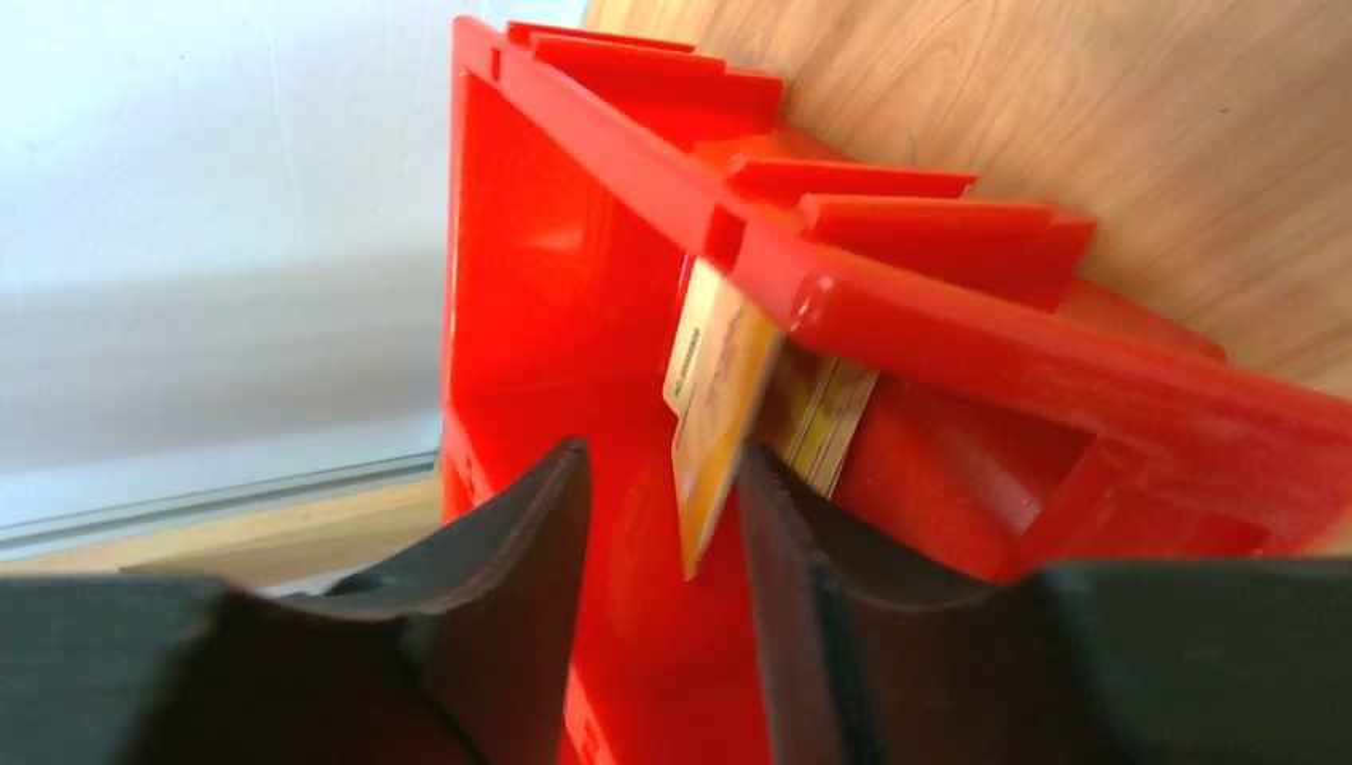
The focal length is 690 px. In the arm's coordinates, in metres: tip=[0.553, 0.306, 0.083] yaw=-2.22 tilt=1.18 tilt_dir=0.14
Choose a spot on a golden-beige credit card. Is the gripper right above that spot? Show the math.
Golden-beige credit card: pixel (716, 399)
Going straight down, the gripper lands at: (793, 435)
Offset right in the image ~ -0.018 m
Offset up in the image ~ 0.007 m
Image right, in the arm's axes = (cos(yaw), sin(yaw)) = (cos(-2.22), sin(-2.22)) = (-0.605, -0.797)
Image up, in the arm's axes = (-sin(yaw), cos(yaw)) = (0.797, -0.605)
Move = offset right * image right + offset up * image up = -0.018 * (-0.605, -0.797) + 0.007 * (0.797, -0.605) = (0.016, 0.010) m
Target = tip + move = (0.553, 0.306) + (0.016, 0.010) = (0.569, 0.316) m
Distance to move = sqrt(0.016**2 + 0.010**2) = 0.019 m
Lined up (within 0.02 m)? 0.019 < 0.02, so yes
